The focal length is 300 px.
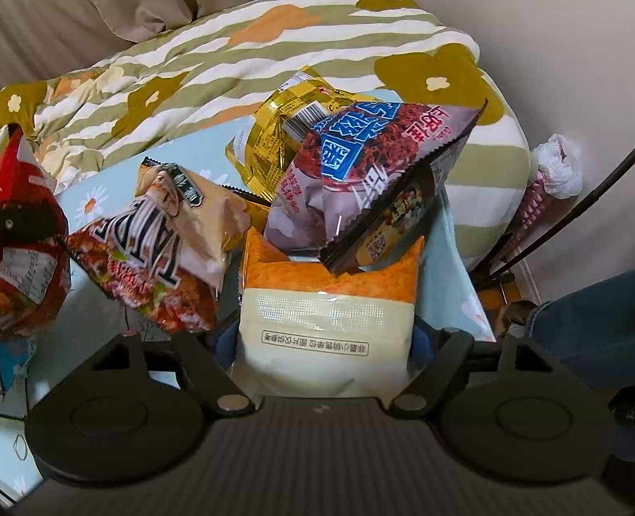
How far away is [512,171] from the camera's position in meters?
0.430

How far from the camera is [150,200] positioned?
129 mm

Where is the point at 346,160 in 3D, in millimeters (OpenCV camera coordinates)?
(13, -42, 125)

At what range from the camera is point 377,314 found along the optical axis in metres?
0.107

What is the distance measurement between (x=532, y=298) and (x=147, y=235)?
3.317ft

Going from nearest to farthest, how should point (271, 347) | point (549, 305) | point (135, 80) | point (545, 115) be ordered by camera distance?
point (271, 347) → point (549, 305) → point (545, 115) → point (135, 80)

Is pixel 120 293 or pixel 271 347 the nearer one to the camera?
pixel 271 347

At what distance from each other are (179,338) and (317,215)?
9.4cm

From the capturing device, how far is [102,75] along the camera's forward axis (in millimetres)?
698

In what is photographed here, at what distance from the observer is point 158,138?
548 millimetres

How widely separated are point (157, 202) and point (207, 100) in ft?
1.827

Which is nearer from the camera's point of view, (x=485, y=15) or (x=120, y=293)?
(x=120, y=293)

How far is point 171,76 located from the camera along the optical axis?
0.639 meters

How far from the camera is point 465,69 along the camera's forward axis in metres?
0.472

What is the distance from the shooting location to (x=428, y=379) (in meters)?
0.066

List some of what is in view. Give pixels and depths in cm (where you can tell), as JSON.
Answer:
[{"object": "black cable", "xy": [580, 205]}, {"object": "gold bag", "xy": [276, 140], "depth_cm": 19.4}]

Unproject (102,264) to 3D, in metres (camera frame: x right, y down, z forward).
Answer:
(-0.108, 0.004, 0.124)
